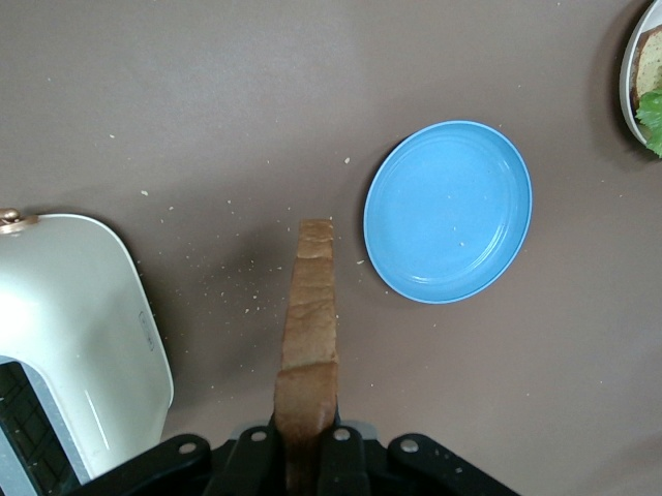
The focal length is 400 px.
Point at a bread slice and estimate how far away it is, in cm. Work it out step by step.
Location: (306, 381)
Edges: (281, 356), (337, 358)
Size in pixels = √((337 − 281)² + (358 − 356)²) = 56 px
Physical size ≈ 1.9 cm
Distance from the camera = focal length × physical size / size in pixels = 400 × 1.9 / 56 = 13.6 cm
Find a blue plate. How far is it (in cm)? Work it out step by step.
Location: (447, 217)
Edges: (381, 277), (514, 145)
Size in pixels = √((514 − 381)² + (277 − 145)²) = 187 px
Physical size ≈ 19.9 cm
Distance from the camera = focal length × physical size / size in pixels = 400 × 19.9 / 187 = 42.6 cm
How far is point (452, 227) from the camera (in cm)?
45.2
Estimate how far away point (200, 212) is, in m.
0.387
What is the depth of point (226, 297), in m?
0.417
